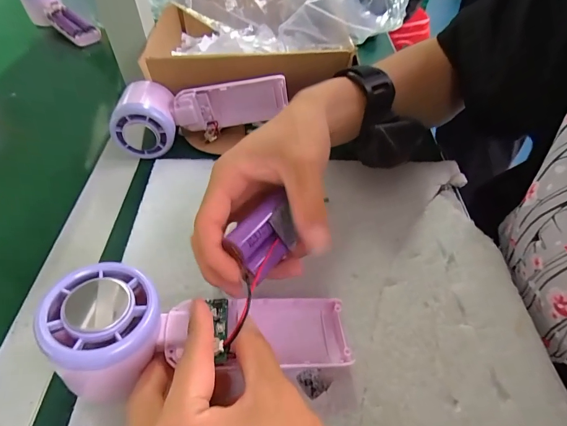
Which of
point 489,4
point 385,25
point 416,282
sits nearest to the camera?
point 416,282

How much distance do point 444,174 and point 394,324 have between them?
6.51 inches

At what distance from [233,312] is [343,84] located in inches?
7.50

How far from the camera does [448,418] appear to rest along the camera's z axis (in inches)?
7.68

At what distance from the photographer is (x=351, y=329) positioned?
230mm

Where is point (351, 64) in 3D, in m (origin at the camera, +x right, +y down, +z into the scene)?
(0.067, -0.146, 0.347)

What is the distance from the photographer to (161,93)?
338 millimetres

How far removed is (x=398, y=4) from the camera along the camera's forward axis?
0.484 meters

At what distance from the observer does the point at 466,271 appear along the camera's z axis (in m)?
0.252

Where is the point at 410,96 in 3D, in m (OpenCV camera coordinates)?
(0.118, -0.108, 0.329)

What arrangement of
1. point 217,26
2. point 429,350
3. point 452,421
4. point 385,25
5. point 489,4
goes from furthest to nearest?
point 385,25, point 217,26, point 489,4, point 429,350, point 452,421

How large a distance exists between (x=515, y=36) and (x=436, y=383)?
24.1cm

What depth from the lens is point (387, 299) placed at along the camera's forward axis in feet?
0.794

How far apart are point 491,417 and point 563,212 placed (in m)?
0.127

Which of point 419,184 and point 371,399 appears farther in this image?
point 419,184

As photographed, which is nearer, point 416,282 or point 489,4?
point 416,282

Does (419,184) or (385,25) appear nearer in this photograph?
(419,184)

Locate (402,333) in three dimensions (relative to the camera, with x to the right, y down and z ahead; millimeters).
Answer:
(76, 77, 226)

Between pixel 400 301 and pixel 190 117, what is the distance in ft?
0.816

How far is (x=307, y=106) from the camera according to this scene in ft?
0.823

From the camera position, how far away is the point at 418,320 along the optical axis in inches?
9.08

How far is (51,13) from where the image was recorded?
52.9cm

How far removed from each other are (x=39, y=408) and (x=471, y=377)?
0.256m
